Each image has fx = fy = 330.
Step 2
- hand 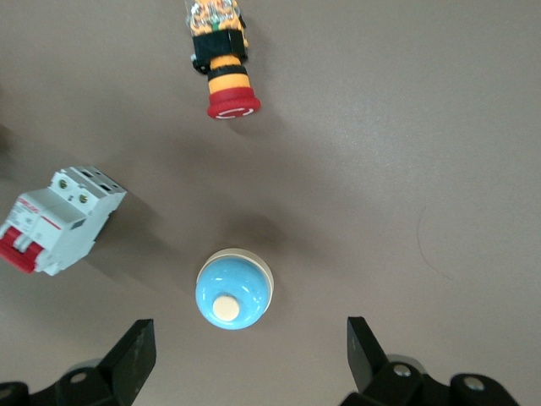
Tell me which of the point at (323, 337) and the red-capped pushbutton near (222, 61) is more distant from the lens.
the point at (323, 337)
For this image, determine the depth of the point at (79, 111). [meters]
around 0.261 m
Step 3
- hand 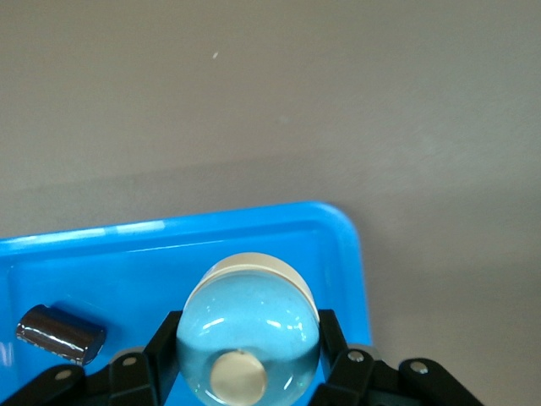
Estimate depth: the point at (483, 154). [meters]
around 0.268 m
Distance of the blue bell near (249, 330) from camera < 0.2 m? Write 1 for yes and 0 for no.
1
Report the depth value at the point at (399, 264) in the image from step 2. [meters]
around 0.264 m
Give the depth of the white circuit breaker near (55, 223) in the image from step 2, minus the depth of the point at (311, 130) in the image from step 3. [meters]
-0.063 m
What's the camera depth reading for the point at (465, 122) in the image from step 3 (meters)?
around 0.269 m
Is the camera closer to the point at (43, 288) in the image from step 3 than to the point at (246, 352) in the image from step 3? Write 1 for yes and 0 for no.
0
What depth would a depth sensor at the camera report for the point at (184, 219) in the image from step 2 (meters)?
around 0.272 m
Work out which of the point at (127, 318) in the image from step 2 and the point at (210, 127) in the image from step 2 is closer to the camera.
the point at (210, 127) in the image from step 2
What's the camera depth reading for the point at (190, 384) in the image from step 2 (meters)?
around 0.305 m
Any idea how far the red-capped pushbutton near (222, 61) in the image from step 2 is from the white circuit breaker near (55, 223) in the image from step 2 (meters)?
around 0.154 m
